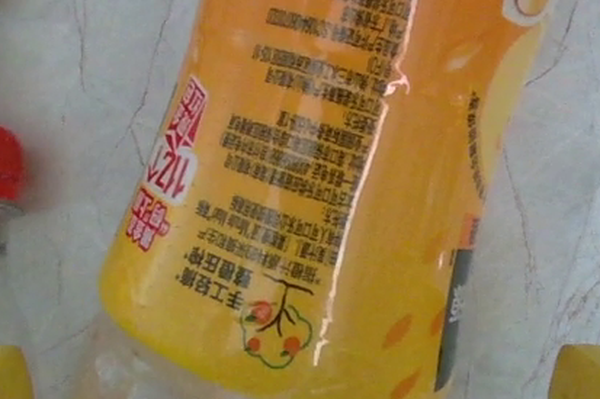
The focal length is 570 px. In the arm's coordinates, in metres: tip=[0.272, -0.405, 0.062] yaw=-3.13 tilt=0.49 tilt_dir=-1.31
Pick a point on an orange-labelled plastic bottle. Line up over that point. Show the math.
Orange-labelled plastic bottle: pixel (366, 87)
Going straight down, the gripper lands at: (290, 377)
Gap right in the picture: about 0.013 m
Gap up in the picture: about 0.044 m
Picture right, in the arm's axes = (cos(yaw), sin(yaw)) = (cos(-3.13), sin(-3.13)) = (-1.000, -0.012)
Picture up, in the arm's axes = (-sin(yaw), cos(yaw)) = (0.012, -1.000)
Move = gap right * picture right + gap up * picture up = 0.013 * (-1.000, -0.012) + 0.044 * (0.012, -1.000) = (-0.012, -0.044) m
Goal = tip + move = (0.272, -0.405) + (-0.012, -0.044) = (0.260, -0.449) m
Length of the move = sqrt((-0.012)^2 + (-0.044)^2) = 0.046 m
Lined up already (within 0.02 m)? 0.046 >= 0.02, so no
